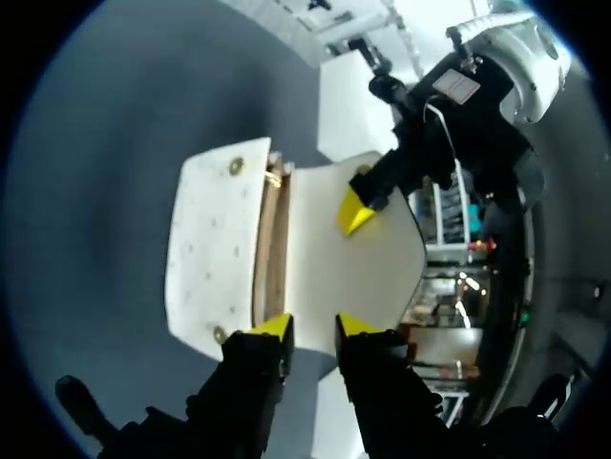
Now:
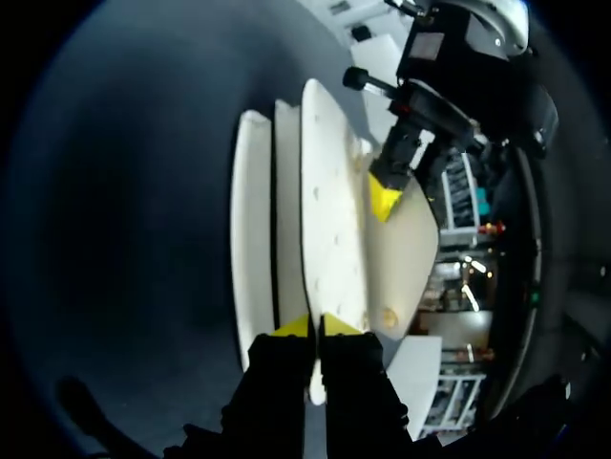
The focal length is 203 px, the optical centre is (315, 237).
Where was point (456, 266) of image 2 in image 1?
[452, 282]
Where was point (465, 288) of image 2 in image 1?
[458, 304]
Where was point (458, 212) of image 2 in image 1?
[448, 228]
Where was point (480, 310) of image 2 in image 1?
[472, 327]
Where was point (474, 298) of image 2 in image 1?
[467, 315]
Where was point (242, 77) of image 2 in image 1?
[171, 132]
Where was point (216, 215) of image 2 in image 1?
[145, 226]
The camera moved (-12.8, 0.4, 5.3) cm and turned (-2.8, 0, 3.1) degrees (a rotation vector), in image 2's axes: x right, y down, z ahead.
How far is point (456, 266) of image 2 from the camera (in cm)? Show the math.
Match in image 1: (452, 282)
Lens distortion: too large to triangulate
Depth by eye ≈ 315.8 cm
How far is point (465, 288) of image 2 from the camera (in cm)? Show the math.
Match in image 1: (458, 304)
Lens distortion: too large to triangulate
Depth by eye ≈ 300.8 cm
